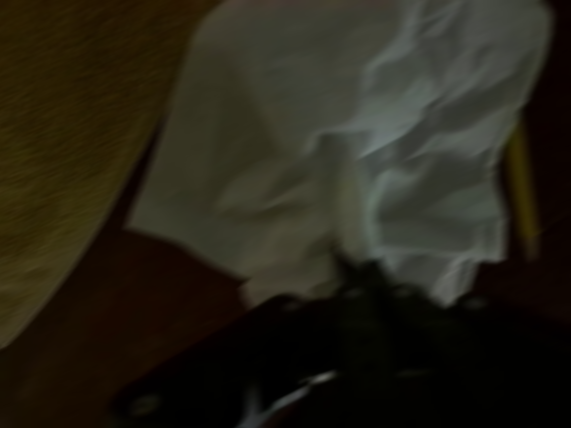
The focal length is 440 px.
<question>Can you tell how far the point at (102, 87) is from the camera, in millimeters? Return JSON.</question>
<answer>{"answer_mm": 198}</answer>
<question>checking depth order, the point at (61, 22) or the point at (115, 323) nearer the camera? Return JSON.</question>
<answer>{"answer": "point at (61, 22)"}</answer>
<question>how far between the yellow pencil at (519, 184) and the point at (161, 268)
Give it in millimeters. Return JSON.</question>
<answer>{"answer_mm": 195}</answer>
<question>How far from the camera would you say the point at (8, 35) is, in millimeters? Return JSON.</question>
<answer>{"answer_mm": 192}</answer>
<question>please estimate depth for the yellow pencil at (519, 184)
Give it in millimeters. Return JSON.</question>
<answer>{"answer_mm": 190}</answer>
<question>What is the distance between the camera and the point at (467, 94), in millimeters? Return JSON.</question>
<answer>{"answer_mm": 168}</answer>
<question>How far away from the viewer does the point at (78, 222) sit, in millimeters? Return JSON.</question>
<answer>{"answer_mm": 244}</answer>
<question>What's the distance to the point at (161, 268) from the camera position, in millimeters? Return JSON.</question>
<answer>{"answer_mm": 262}</answer>
